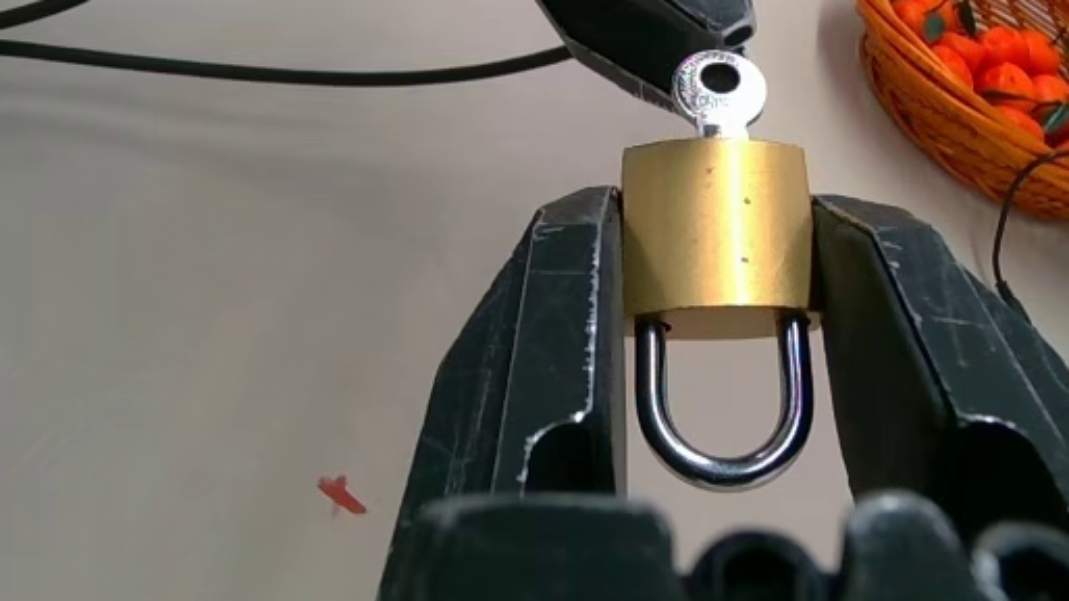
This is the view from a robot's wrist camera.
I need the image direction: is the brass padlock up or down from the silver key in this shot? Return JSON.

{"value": "down"}

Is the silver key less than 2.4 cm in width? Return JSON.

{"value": true}

